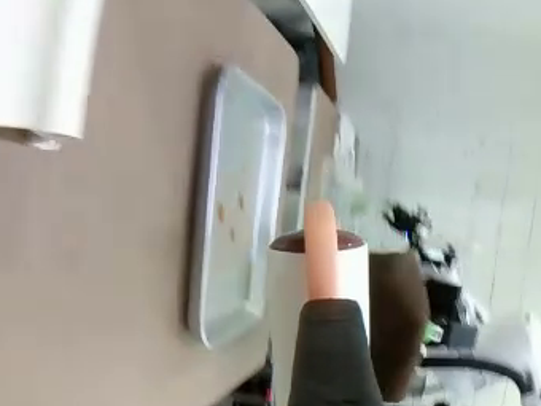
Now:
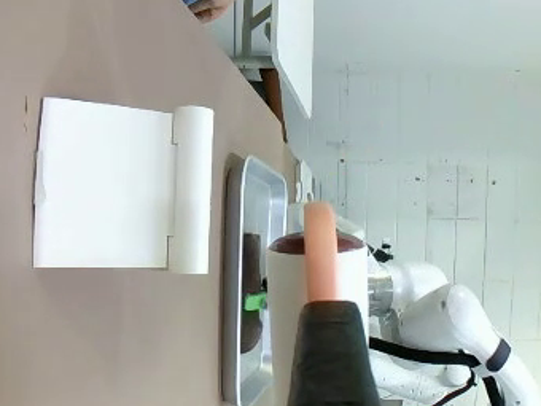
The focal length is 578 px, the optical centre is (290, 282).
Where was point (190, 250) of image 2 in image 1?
[57, 107]
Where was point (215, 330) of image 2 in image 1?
[175, 250]
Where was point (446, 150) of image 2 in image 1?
[499, 126]
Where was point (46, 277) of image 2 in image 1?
out of view
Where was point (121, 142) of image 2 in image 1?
out of view
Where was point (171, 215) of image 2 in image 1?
[45, 70]
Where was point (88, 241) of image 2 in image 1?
out of view
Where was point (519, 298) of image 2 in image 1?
out of view
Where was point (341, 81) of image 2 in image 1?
[398, 47]
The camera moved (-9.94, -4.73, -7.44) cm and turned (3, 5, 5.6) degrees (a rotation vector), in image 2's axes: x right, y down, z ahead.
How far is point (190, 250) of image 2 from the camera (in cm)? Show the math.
Same point in image 1: (57, 107)
Lens distortion: too large to triangulate
Depth by eye ~ 35.8 cm
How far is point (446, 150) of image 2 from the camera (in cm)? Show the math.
Same point in image 1: (499, 126)
Lens distortion: too large to triangulate
Depth by eye ~ 369.6 cm
